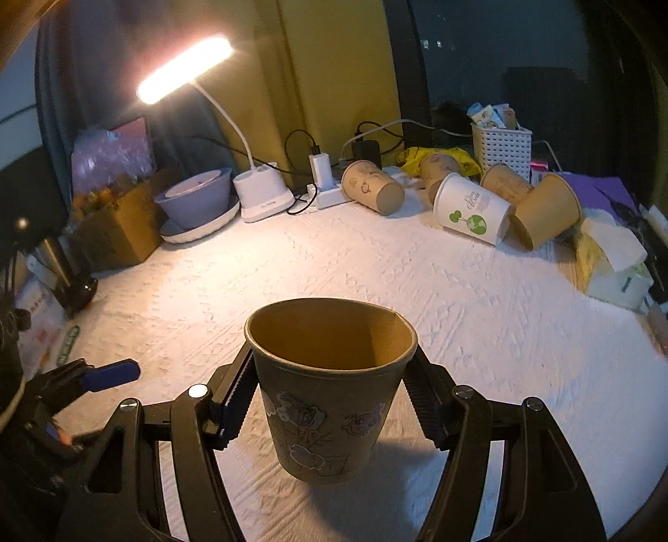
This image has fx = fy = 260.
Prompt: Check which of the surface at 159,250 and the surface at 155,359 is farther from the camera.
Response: The surface at 159,250

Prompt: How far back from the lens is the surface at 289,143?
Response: 43 centimetres

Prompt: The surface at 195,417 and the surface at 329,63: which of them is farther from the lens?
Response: The surface at 329,63

